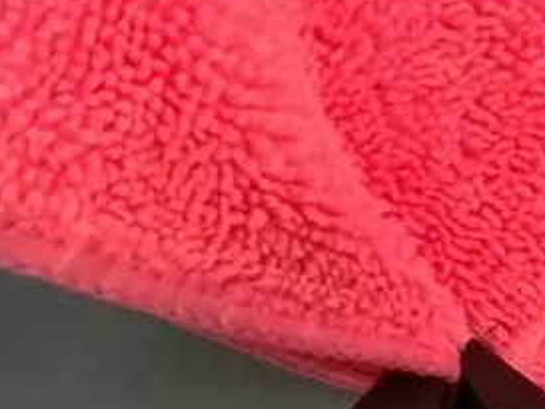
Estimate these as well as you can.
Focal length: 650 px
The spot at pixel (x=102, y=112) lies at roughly 4 inches from the camera.
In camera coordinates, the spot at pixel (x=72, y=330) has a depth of 4 inches.
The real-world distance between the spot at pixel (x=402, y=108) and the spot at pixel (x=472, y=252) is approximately 1 inch.
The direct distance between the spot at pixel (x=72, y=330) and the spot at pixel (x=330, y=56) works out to 2 inches.
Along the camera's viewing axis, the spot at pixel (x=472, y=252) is 4 inches out.
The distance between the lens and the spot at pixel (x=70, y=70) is 4 inches.
